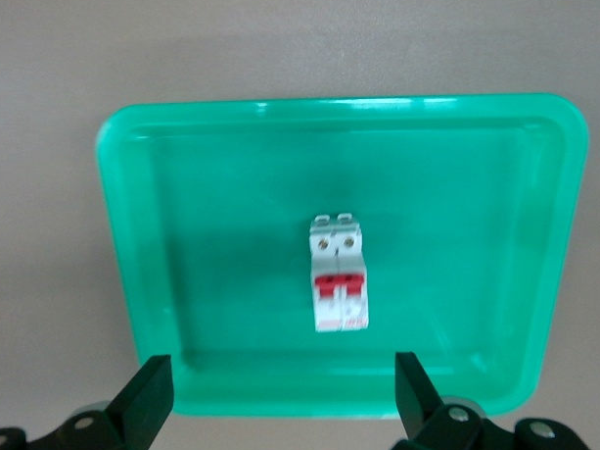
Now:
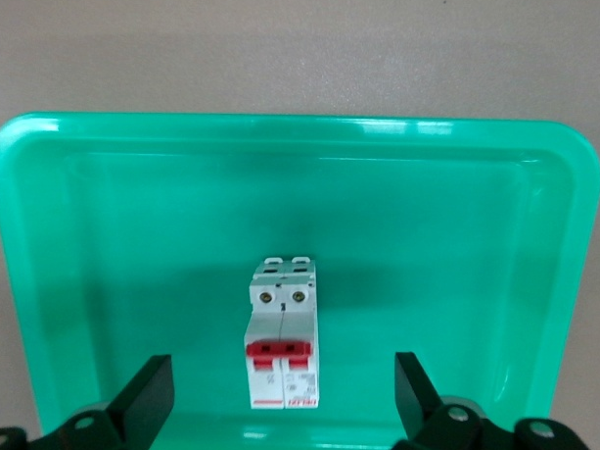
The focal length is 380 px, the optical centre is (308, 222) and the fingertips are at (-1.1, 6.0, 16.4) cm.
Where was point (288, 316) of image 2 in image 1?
[341, 258]
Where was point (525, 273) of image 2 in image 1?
[527, 221]
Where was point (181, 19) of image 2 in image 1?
[242, 21]
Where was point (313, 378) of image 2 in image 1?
[365, 303]
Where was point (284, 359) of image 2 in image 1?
[343, 287]
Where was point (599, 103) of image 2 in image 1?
[587, 76]
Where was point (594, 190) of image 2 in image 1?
[581, 148]
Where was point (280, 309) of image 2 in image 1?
[334, 253]
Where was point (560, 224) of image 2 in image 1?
[555, 177]
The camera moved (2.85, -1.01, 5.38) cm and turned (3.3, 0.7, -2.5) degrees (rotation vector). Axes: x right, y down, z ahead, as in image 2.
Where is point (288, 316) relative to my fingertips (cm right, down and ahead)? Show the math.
In image 1: (341, 258)
Lens distortion: small
Corrected for the turn = (341, 258) rotated by (-3.3, -0.7, 2.5) degrees = (334, 281)
Parallax in x = 334 - 288 = 46 px
Pixels from centre = 334 - 308 = 26 px
Depth = (focal length * move right - pixels from centre * move ahead) / parallax = (380 * 2.85 - 26 * 5.38) / 46 = (1083 - 139.88) / 46 = 943.12 / 46 = 20.5 cm
Right of the camera = (x - centre x) * depth / focal length = (288 - 308) * 20.5 / 380 = -1.1 cm
Down from the camera = (y - centre y) * depth / focal length = (316 - 222) * 20.5 / 380 = 5.1 cm
From the fingertips = (right, down, depth) - fingertips = (-1.1, 5.1, 20.5) - (-1.1, 6.0, 16.4) = (0.0, -0.9, 4.1) cm
Between the fingers? no
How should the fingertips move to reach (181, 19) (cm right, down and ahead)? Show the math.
In image 1: (242, 21)
Lens distortion: small
Corrected for the turn = (242, 21) rotated by (-3.3, -0.7, 2.5) degrees = (247, 45)
Parallax in x = 247 - 181 = 66 px
Pixels from centre = 247 - 308 = -61 px
Depth = (focal length * move right - pixels from centre * move ahead) / parallax = (380 * 2.85 - (-61) * 5.38) / 66 = (1083 - (-328.18)) / 66 = 1411.18 / 66 = 21.4 cm
Right of the camera ≈ -7.2 cm
Down from the camera ≈ -11.6 cm
From the fingertips = (right, down, depth) - fingertips = (-7.2, -11.6, 21.4) - (-1.1, 6.0, 16.4) = (-6.1, -17.6, 5.0) cm
Between the fingers? no
